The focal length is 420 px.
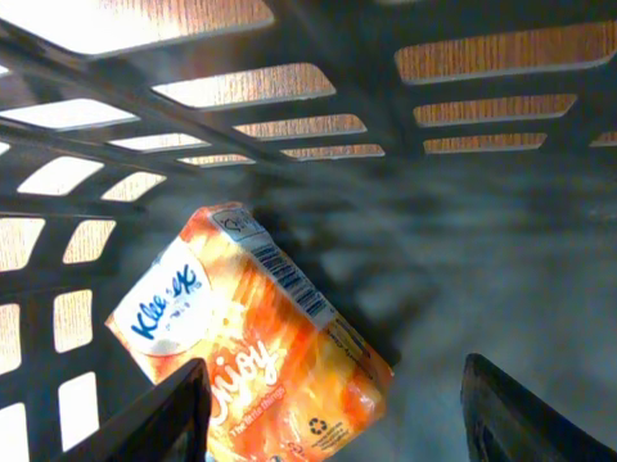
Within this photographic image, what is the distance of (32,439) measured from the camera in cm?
13.0

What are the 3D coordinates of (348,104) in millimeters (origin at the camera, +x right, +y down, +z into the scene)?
(7, -22, 73)

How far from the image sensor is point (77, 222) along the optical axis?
0.422ft

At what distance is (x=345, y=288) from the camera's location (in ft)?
0.44

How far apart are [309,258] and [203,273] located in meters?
0.04

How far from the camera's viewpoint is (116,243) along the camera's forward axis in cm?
14.5

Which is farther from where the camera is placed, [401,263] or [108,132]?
[401,263]

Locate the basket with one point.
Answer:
(544, 244)

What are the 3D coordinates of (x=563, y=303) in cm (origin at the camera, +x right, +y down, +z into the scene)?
(7.2, 2.0, 11.2)

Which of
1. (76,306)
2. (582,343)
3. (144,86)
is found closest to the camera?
(144,86)

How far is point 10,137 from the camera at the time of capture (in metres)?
0.09

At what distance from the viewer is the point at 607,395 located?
11.0cm

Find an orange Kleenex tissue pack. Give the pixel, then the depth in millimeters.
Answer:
(250,339), 114 millimeters

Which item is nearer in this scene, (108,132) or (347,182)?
(108,132)

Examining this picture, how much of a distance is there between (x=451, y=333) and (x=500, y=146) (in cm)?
5.6

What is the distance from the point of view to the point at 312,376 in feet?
0.36

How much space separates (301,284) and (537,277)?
0.224 feet

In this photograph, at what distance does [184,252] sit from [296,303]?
0.113ft

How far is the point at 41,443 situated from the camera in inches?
5.22
